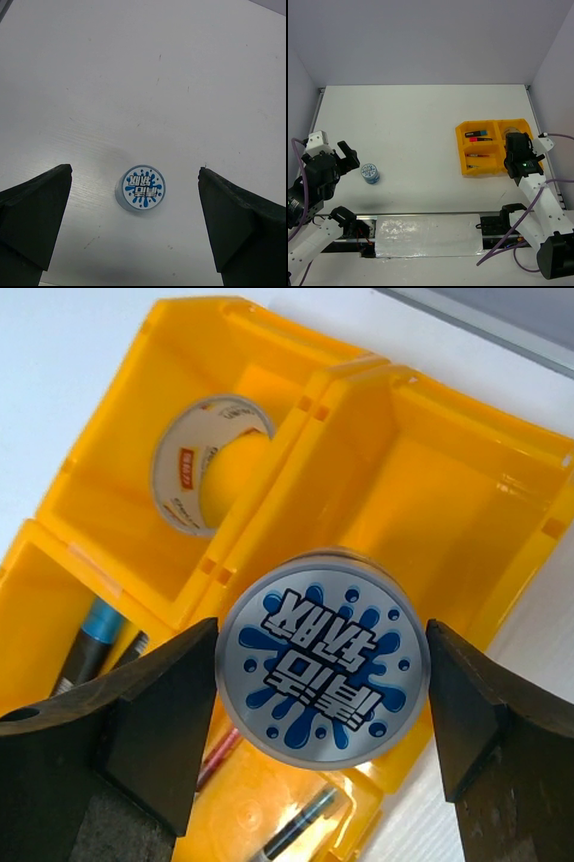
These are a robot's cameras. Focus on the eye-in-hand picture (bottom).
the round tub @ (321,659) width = 6.2 centimetres.
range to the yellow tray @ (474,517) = 26.1 centimetres.
